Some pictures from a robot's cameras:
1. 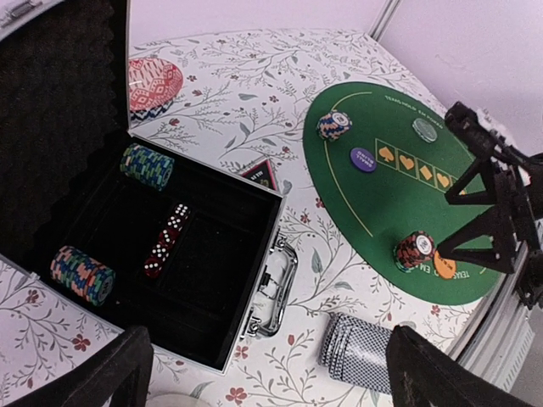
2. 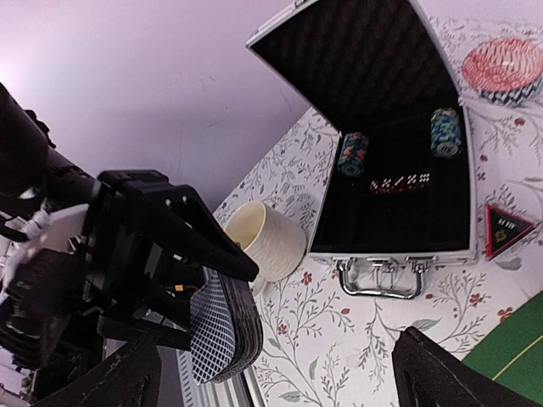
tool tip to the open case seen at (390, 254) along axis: 6.5 inches
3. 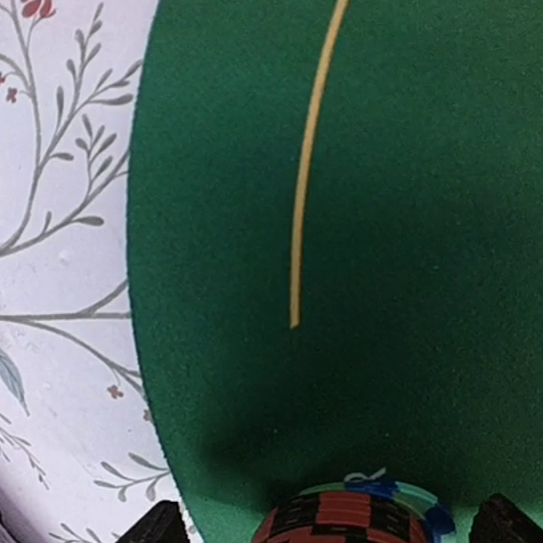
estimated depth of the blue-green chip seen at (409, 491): 3.8 inches
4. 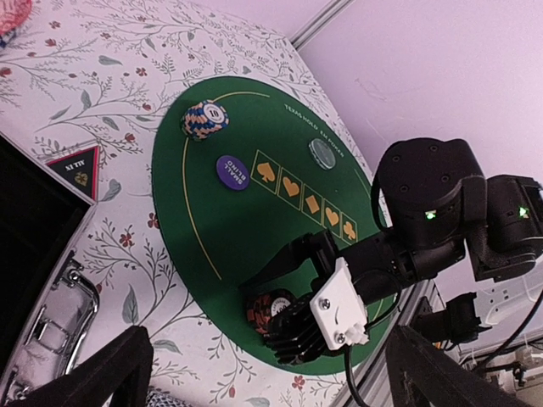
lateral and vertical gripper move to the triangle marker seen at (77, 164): left by 6.7 inches / up by 0.9 inches
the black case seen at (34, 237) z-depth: 6.3 inches
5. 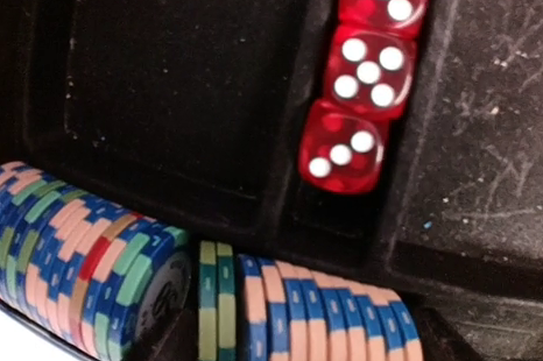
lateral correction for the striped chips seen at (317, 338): right by 0.1 inches
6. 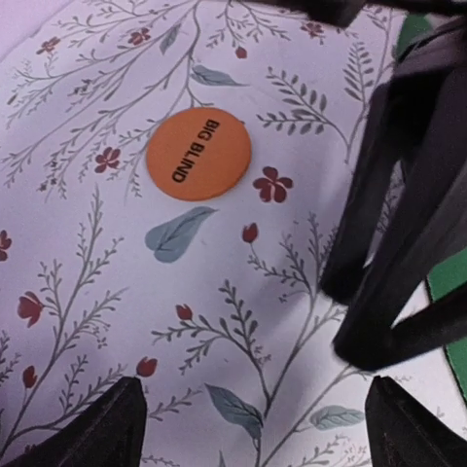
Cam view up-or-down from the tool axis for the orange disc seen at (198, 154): up
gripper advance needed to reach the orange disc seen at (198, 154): 3.3 inches
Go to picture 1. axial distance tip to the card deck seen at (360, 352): 4.2 inches
